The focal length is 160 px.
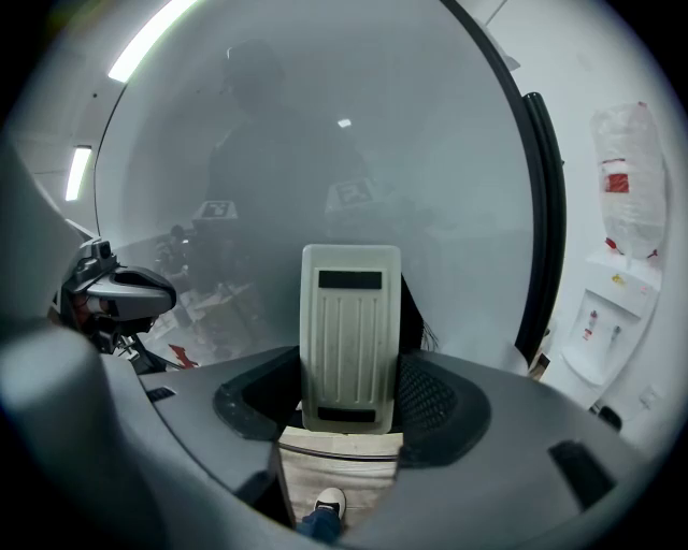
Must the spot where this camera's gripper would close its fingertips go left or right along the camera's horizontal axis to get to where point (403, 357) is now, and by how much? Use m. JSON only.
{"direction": "right", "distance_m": 0.034}

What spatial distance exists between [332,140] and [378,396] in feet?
0.58

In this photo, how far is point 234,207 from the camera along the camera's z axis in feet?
0.43

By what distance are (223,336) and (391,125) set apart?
1.054 feet

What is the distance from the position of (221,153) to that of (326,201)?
0.401ft

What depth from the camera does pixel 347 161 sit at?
4.31 inches

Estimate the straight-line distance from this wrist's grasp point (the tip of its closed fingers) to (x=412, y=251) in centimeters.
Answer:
9.3

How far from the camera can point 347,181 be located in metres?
0.12

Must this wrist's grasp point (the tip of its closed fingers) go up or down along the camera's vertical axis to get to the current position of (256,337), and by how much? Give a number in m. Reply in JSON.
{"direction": "down", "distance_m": 0.034}

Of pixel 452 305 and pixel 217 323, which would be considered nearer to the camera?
pixel 452 305

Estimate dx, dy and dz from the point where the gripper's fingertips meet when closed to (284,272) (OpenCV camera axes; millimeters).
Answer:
(-53, -51, 41)

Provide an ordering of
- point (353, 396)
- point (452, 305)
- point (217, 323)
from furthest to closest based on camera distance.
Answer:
1. point (217, 323)
2. point (452, 305)
3. point (353, 396)

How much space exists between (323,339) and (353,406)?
4.4cm

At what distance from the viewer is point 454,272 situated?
12.7 cm

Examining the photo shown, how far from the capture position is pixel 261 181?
12.1 cm

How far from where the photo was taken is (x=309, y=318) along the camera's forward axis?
0.08 meters

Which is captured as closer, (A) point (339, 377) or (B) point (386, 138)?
(A) point (339, 377)

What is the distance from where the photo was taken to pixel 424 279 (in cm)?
13.3

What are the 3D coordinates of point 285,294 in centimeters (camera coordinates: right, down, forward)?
(-6.2, 2.4, 15.6)

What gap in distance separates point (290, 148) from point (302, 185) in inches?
1.31

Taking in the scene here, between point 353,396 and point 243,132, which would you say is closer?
point 353,396

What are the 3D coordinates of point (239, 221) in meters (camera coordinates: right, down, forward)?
(-0.104, -0.047, 0.137)

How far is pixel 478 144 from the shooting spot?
0.289 feet

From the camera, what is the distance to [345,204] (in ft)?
0.40

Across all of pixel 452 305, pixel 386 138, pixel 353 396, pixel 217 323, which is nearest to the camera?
pixel 353 396

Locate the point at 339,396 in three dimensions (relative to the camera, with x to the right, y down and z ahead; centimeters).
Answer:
(-0.5, 7.0, 7.7)

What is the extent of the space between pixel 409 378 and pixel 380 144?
15.1cm
